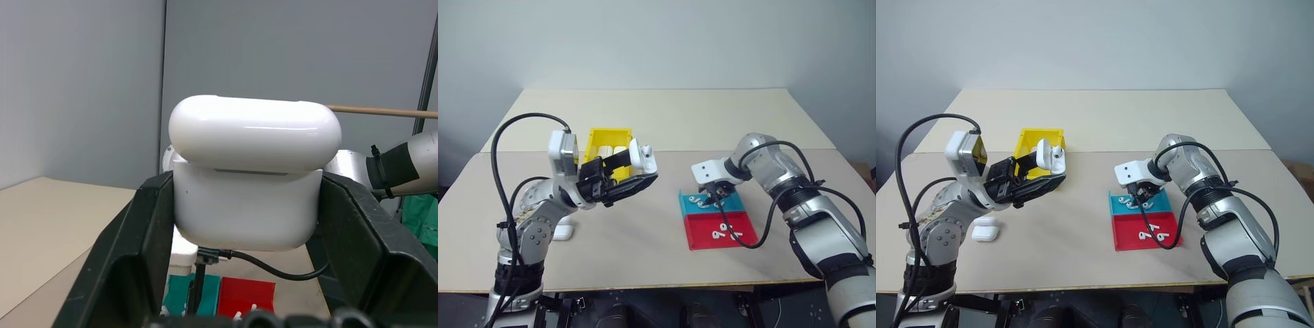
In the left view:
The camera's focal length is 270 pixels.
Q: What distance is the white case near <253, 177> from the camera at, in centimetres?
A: ~8.6 cm.
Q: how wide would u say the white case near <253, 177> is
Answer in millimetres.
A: ~48 mm.
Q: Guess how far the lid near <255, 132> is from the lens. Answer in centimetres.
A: ~7.4 cm.
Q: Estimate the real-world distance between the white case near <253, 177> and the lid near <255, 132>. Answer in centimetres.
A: ~1.8 cm.
